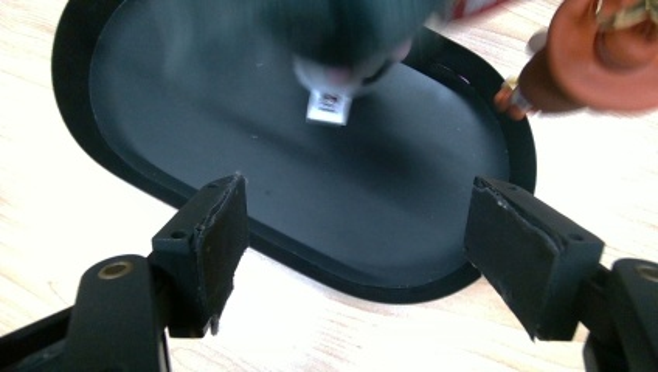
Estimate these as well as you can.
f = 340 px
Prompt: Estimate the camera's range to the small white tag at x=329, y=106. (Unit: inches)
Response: around 8.6 inches

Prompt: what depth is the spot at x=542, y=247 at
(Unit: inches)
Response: around 2.7 inches

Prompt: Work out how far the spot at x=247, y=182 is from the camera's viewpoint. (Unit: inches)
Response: around 8.6 inches

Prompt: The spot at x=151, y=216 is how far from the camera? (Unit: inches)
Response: around 8.9 inches

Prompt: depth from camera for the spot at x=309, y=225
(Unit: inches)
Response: around 8.5 inches

